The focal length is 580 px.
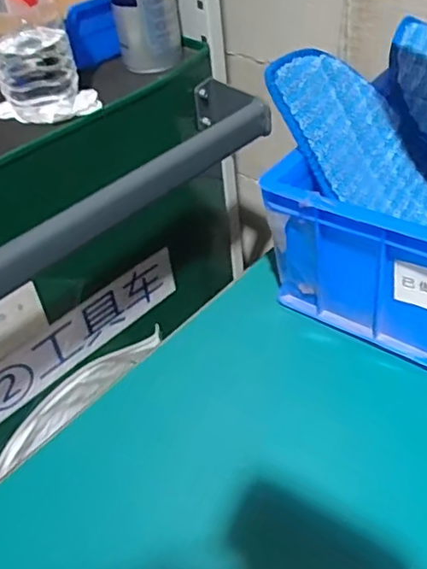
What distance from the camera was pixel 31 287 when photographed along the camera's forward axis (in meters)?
0.562

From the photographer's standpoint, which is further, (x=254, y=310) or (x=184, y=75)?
(x=184, y=75)

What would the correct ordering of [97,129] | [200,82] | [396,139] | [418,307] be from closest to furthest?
[418,307] → [396,139] → [97,129] → [200,82]

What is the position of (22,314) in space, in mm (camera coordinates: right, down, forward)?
(-183, 28, 573)

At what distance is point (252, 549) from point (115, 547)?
0.085 metres

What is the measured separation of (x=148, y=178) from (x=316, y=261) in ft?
0.577

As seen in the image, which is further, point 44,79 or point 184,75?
point 184,75

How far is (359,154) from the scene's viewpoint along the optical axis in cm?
46.4

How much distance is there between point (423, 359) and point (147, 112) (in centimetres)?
36.3

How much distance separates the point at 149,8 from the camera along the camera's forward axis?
0.552 meters

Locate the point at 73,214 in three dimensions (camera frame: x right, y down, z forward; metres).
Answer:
(-0.116, -0.059, 0.483)

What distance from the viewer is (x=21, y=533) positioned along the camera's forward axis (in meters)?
0.389

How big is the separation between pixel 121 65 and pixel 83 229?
0.223m

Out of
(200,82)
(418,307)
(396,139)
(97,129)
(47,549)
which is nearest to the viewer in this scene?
(47,549)

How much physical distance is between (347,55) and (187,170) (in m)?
0.248

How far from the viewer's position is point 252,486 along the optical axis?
396 millimetres

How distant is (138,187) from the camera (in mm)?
518

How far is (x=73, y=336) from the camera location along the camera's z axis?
2.102 feet

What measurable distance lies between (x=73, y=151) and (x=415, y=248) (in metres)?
0.330

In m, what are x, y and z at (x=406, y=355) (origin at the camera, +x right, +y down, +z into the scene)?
(0.147, 0.054, 0.442)

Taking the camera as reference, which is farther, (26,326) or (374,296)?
(26,326)

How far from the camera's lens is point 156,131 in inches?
24.58

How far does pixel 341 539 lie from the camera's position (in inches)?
14.46
